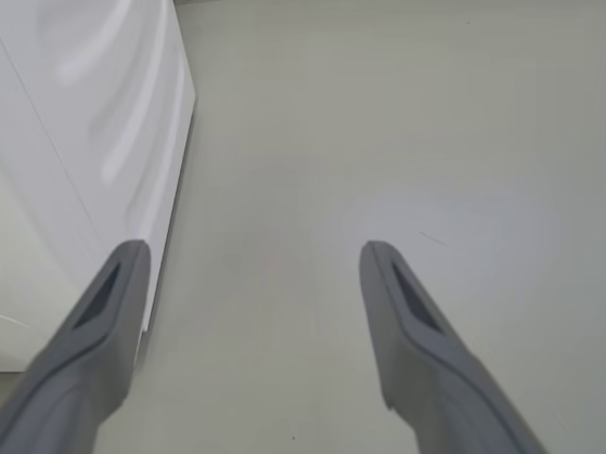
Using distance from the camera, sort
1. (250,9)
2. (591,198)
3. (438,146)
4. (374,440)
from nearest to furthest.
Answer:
(374,440) < (591,198) < (438,146) < (250,9)

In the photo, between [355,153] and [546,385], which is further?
[355,153]

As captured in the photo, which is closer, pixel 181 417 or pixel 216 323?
pixel 181 417

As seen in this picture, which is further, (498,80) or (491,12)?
(491,12)

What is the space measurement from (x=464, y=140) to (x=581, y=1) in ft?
1.23

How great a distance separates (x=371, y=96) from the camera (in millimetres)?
710

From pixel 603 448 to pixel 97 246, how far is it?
0.40 m

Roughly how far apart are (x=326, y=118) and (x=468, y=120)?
17.2cm

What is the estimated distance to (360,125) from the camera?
677 millimetres

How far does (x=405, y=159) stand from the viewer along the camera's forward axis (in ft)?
2.06

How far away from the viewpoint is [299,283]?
1.733 feet

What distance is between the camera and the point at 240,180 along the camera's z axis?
630mm

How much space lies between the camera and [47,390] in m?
0.07

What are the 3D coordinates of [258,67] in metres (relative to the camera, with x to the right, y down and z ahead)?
(-0.065, -0.240, 0.781)

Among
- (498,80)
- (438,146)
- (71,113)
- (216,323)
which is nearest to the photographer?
(71,113)

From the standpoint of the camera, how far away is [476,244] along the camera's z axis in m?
0.54

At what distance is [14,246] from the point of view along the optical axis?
323 mm

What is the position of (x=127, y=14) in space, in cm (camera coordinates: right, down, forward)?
(-15.8, -19.3, 45.1)

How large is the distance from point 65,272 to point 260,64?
524 millimetres

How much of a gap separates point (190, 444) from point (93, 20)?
34.5 centimetres

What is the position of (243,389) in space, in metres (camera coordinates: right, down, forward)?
(-0.051, 0.137, 0.463)

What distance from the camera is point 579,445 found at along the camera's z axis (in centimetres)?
41.8

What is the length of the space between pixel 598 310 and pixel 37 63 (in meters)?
0.48
